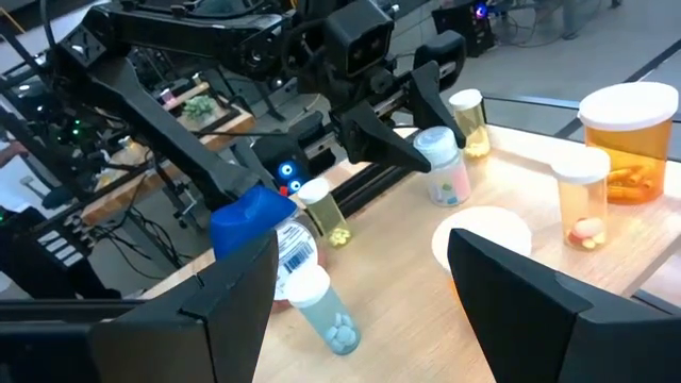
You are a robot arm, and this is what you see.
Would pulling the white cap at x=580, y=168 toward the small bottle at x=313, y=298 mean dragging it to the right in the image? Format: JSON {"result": "no"}
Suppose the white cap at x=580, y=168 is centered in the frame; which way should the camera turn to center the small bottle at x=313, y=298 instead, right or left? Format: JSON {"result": "left"}
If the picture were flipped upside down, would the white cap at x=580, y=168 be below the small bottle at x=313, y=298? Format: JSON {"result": "yes"}
